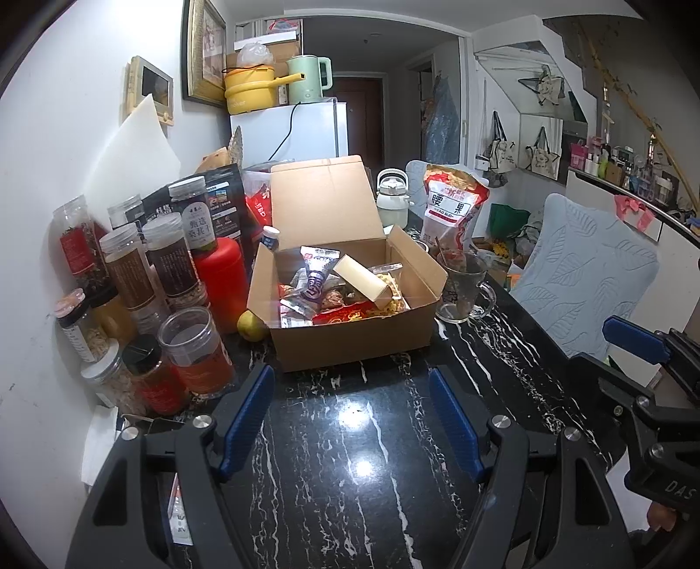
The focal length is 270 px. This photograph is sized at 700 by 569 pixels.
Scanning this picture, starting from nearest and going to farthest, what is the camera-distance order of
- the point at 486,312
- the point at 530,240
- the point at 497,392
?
1. the point at 497,392
2. the point at 486,312
3. the point at 530,240

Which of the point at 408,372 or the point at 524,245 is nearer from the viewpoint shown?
the point at 408,372

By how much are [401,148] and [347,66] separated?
4.707 ft

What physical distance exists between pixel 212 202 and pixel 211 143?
27.78 inches

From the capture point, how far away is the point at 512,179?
1.918 meters

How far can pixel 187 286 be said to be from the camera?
0.323 meters

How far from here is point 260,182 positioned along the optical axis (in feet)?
2.156

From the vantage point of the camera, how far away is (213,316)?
388mm

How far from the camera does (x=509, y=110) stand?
1.579 m

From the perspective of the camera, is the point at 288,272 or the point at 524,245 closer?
the point at 288,272

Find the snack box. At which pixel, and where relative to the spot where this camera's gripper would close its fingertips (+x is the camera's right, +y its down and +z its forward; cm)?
(350, 337), offset (0.3, 2.0, 22.4)

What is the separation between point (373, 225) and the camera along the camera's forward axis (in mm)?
556

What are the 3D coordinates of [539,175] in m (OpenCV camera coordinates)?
(1.667, -1.054, 1.732)

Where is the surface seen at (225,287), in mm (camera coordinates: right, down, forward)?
(-199, -13, 401)

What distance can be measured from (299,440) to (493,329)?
1.206 feet

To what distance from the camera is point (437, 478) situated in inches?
9.32

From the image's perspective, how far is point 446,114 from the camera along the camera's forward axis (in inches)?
71.07

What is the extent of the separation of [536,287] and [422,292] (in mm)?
550
